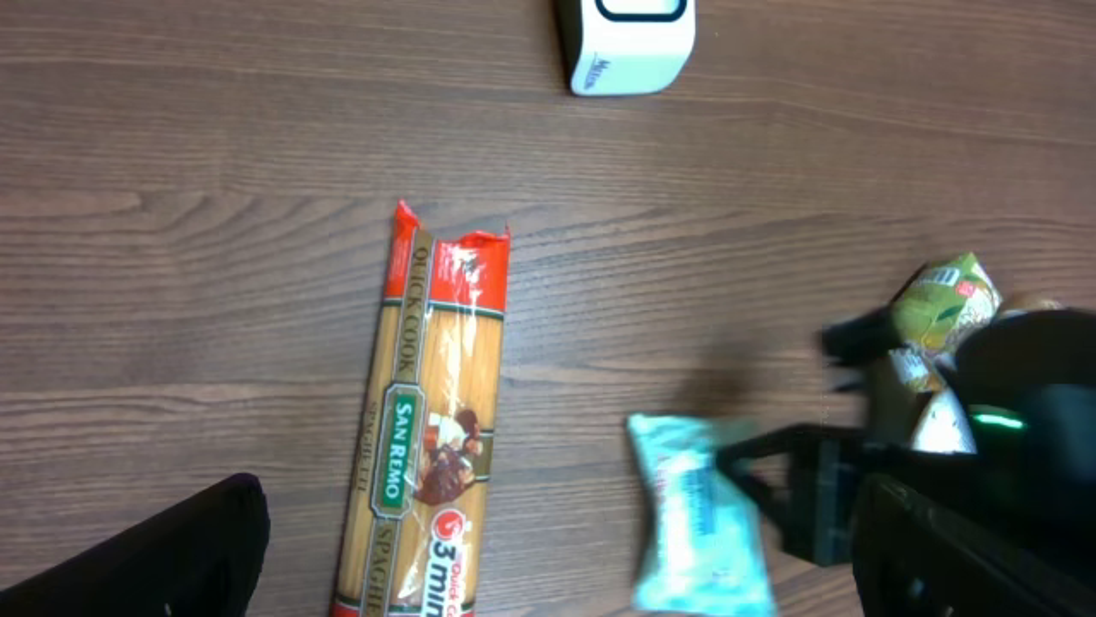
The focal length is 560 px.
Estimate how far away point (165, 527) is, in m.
0.07
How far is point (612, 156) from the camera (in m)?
0.44
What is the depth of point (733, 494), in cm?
40.1
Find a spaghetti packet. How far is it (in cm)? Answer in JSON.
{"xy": [413, 539], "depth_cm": 32.8}
